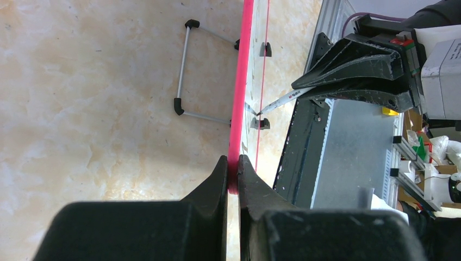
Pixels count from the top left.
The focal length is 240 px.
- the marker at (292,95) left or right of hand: Right.
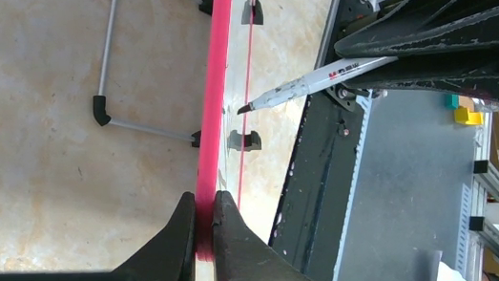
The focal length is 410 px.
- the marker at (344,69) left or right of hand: Right.
